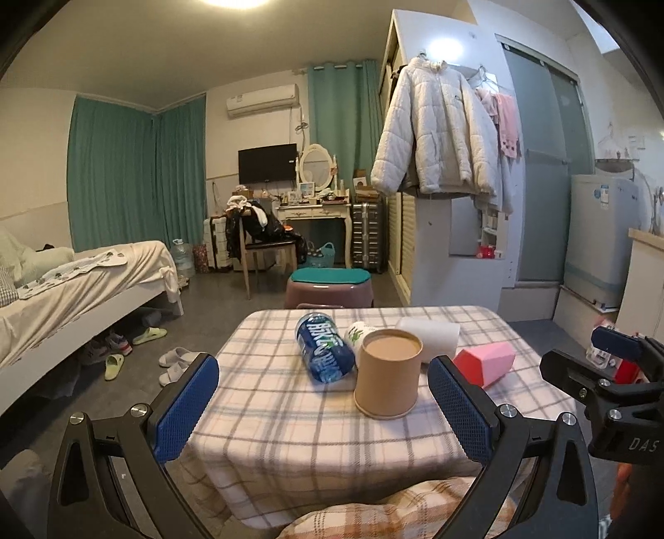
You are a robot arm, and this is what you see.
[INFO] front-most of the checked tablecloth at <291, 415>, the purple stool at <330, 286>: the checked tablecloth
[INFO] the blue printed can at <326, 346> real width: 66 mm
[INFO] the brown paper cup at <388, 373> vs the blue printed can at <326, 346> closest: the brown paper cup
